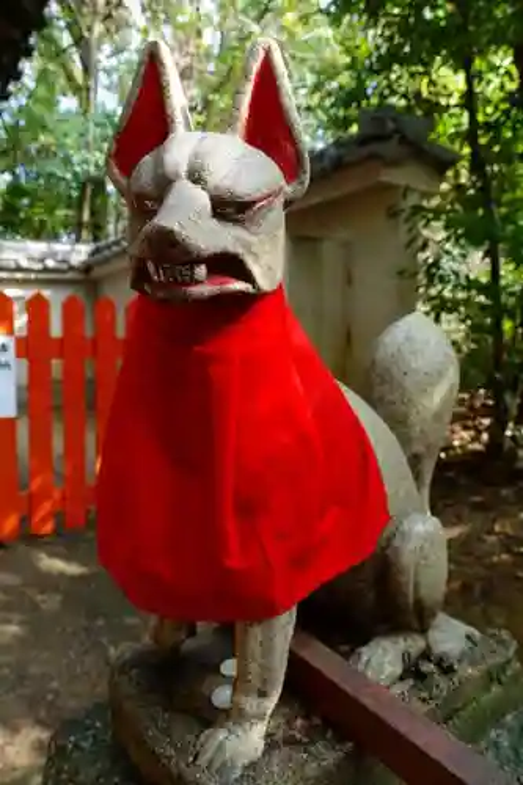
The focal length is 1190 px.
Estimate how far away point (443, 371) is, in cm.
184.7
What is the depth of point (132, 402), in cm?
150.6
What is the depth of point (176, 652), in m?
1.779
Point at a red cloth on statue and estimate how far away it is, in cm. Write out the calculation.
Location: (230, 465)
Edges: (214, 299), (248, 619)
Apparent size = sqrt((248 - 214)^2 + (619 - 299)^2) = 322 px
Real size: about 40.0 cm
Depth = focal length * real size / apparent size = 1190 * 40.0 / 322 = 147.8 cm
